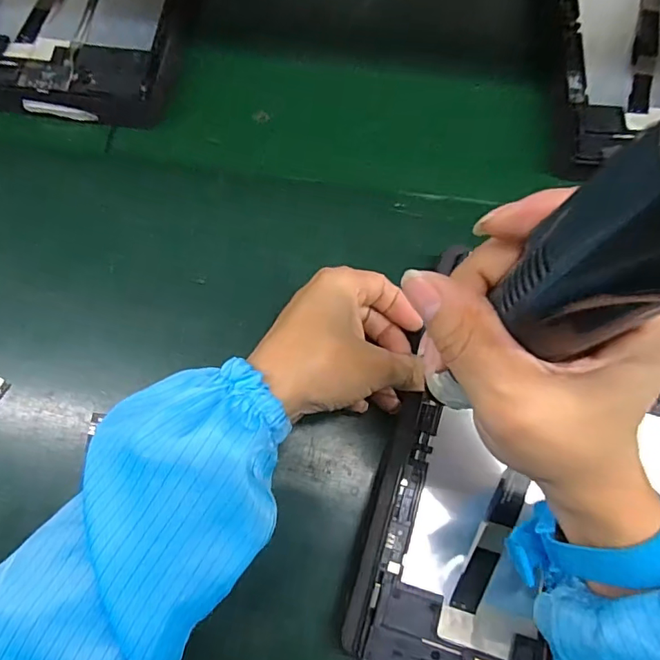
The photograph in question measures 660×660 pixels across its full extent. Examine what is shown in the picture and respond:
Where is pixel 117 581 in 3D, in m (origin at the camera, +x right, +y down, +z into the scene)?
(-0.089, 0.105, 0.186)

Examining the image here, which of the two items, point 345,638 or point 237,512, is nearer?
point 237,512

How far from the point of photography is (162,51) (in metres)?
0.36

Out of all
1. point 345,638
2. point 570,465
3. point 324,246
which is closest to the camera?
point 570,465

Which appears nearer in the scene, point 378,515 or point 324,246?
point 378,515

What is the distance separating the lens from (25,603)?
18.7cm

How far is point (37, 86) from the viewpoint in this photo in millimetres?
330

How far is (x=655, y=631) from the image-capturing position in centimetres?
17.6

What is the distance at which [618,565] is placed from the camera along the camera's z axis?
197 millimetres

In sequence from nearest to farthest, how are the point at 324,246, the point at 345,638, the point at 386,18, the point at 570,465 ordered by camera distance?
the point at 570,465 < the point at 345,638 < the point at 324,246 < the point at 386,18

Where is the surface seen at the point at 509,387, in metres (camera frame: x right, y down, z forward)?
(0.056, 0.019, 0.162)

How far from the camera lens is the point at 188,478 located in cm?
19.3

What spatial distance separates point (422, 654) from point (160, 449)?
174 millimetres

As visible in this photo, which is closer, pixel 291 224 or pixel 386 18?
pixel 291 224

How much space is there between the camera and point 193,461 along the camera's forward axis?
0.635 ft

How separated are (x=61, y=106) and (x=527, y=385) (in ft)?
1.18

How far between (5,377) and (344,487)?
0.731 ft

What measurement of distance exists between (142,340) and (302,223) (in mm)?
134

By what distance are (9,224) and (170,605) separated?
0.28m

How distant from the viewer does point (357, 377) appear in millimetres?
243

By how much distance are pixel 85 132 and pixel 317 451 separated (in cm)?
28.3

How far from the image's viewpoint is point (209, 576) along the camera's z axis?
0.20 metres

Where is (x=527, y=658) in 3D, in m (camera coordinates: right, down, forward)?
(0.098, 0.169, 0.250)
